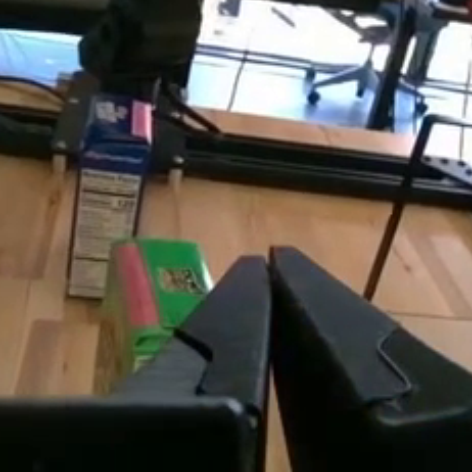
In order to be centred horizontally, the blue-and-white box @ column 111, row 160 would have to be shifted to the right.
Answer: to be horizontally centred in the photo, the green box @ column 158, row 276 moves right.
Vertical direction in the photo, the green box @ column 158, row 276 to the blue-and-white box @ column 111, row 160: up.
